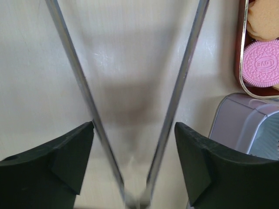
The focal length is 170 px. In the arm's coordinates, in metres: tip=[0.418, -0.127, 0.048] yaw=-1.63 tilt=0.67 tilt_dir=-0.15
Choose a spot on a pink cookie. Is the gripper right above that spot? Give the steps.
Pink cookie: pixel (261, 63)
Where the gripper would land: (132, 115)
Gap right in the image ≈ 0.120 m
Gap up in the image ≈ 0.053 m
Image right, in the arm's axes = (cos(yaw), sin(yaw)) = (cos(-1.63), sin(-1.63)) = (-0.059, -0.998)
Image up, in the arm's axes = (-sin(yaw), cos(yaw)) = (0.998, -0.059)
Move = gap right × image right + gap up × image up = 0.120 × (-0.059, -0.998) + 0.053 × (0.998, -0.059) = (0.046, -0.123) m
Goal = tip + move = (0.418, -0.127) + (0.046, -0.123) = (0.464, -0.250) m
Length of the move = √(0.046² + (-0.123)²) = 0.131 m
Lined up (within 0.02 m)? 0.131 ≥ 0.02, so no
